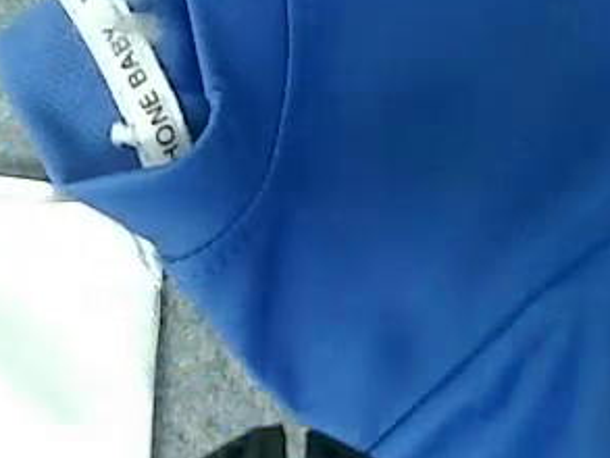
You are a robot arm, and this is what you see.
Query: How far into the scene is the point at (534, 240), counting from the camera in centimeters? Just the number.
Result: 16.9
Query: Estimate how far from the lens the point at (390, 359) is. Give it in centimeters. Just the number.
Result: 17.6
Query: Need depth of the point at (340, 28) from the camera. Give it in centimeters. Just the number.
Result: 17.5
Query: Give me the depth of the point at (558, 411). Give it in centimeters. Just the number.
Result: 16.4
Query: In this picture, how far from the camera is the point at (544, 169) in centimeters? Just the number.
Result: 16.8
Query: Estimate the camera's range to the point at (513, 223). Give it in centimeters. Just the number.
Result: 16.9
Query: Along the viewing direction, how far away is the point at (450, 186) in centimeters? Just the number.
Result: 16.9
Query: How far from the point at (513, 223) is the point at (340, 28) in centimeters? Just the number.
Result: 4.8
